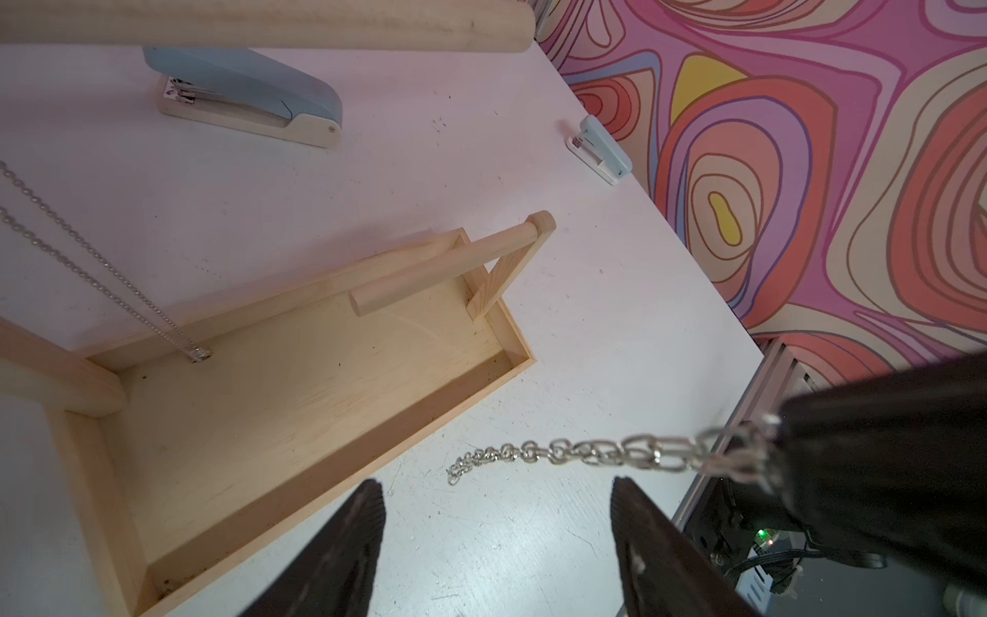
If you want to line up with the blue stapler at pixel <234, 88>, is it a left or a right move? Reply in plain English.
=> Relative to the gripper, the blue stapler at pixel <234, 88> is on the left.
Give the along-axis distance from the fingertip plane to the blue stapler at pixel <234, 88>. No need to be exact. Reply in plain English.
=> The remaining forward travel before the fingers are even with the blue stapler at pixel <234, 88> is 11 in.
